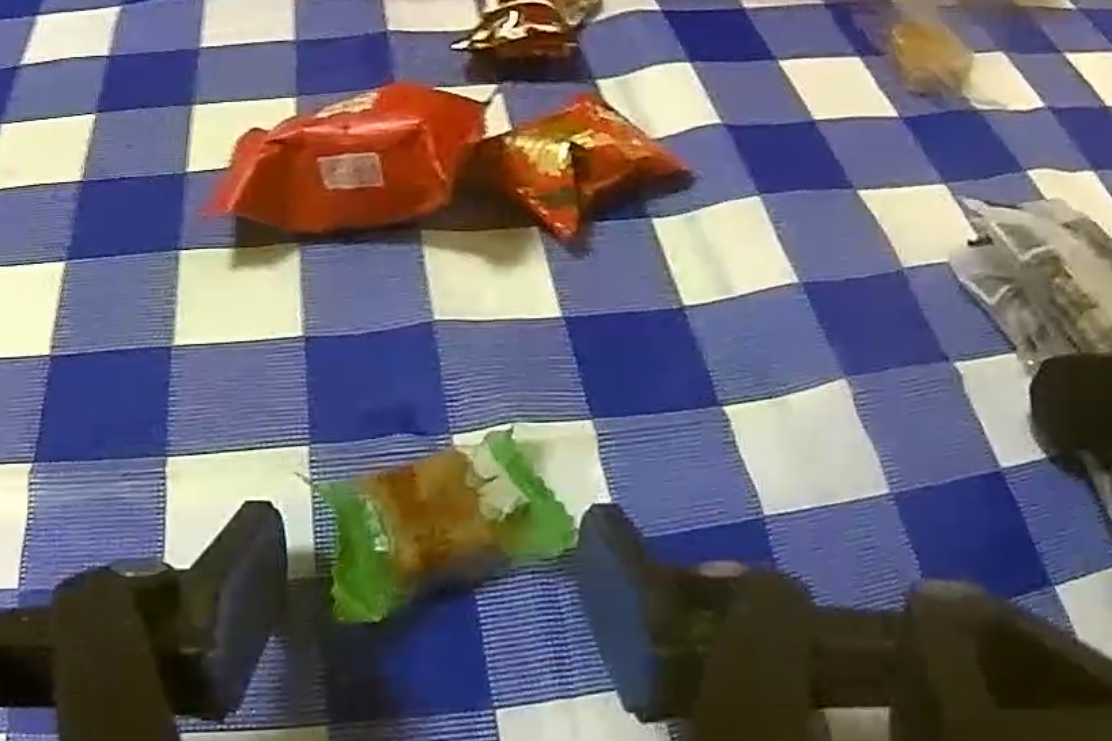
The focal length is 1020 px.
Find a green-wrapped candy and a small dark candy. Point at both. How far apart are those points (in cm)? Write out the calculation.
Green-wrapped candy: pixel (443, 525), depth ~ 16.2 cm
Small dark candy: pixel (524, 23), depth ~ 26.9 cm
Gap across the image ~ 11.1 cm
Depth gap = 26.9 - 16.2 = 10.7 cm
Total distance = sqrt(gap across the image**2 + depth gap**2) = sqrt(11.1**2 + 10.7**2) = 15.4 cm
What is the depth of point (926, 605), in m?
0.086
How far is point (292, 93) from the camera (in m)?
0.269
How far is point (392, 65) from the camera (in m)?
0.279
